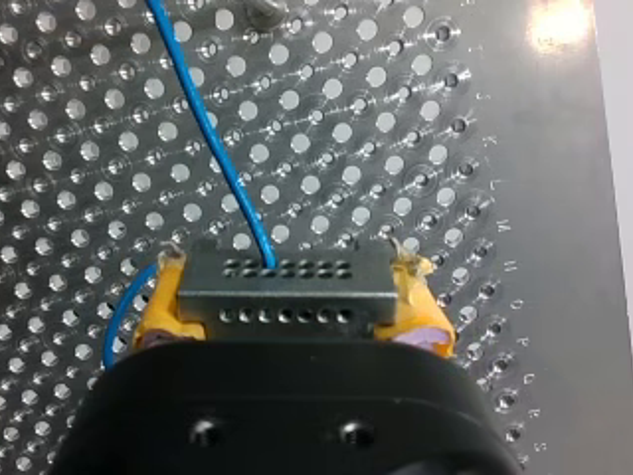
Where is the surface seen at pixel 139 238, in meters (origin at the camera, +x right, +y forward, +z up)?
(-0.089, 0.295, 0.000)

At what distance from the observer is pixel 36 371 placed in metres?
0.32

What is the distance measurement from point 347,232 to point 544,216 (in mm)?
91

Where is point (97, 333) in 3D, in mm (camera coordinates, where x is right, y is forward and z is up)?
(-117, 311, -51)

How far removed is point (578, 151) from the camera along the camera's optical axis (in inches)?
10.75

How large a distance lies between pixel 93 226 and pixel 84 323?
5.5 centimetres

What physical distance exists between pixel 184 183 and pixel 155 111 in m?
0.04

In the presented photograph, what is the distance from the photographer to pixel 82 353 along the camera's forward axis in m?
0.31

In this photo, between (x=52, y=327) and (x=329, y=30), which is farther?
(x=52, y=327)

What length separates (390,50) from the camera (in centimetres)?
26.6

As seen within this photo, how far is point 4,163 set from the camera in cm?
28.8

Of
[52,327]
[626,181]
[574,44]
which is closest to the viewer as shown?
[574,44]

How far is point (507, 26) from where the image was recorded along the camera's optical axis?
26.1 centimetres

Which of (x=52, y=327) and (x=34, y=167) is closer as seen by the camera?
(x=34, y=167)

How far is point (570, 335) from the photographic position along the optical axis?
297mm

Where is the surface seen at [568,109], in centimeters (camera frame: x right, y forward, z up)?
(11.1, 26.9, 5.6)

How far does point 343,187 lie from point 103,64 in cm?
12.6

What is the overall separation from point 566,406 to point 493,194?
117mm

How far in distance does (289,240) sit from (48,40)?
146 mm

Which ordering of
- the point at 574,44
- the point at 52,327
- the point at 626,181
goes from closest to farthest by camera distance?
the point at 574,44 < the point at 626,181 < the point at 52,327

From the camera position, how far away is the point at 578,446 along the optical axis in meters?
0.31

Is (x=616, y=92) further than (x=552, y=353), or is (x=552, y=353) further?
(x=552, y=353)

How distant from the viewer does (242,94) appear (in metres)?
0.27
